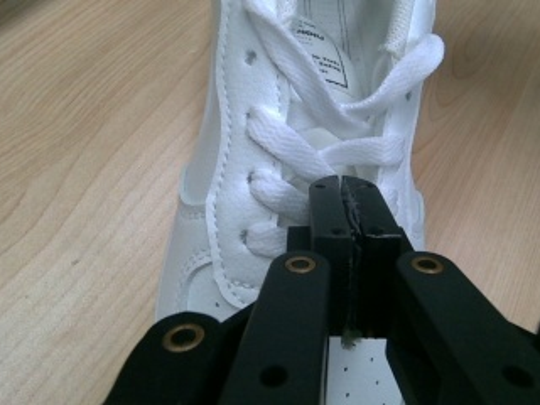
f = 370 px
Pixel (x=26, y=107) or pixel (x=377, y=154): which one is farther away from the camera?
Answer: pixel (x=26, y=107)
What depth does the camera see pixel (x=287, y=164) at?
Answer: 11.6 centimetres
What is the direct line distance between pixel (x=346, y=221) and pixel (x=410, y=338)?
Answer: 2.9 centimetres
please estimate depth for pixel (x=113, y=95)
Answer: 18.2 centimetres
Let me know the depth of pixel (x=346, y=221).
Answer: 8.7 centimetres
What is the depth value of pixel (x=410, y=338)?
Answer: 7.0 centimetres
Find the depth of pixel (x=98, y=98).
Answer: 18.0 centimetres
